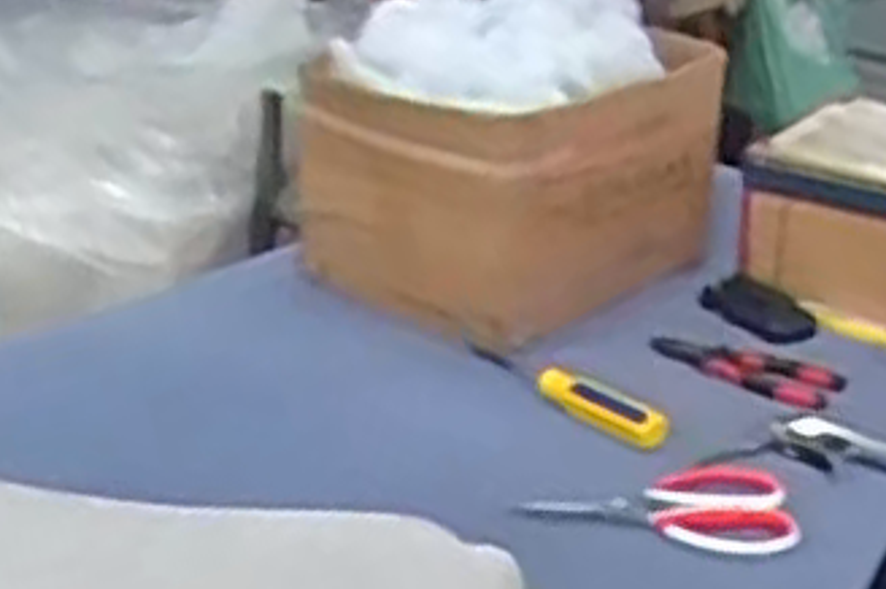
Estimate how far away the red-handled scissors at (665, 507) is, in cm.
110.1
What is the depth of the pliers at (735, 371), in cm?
129.6
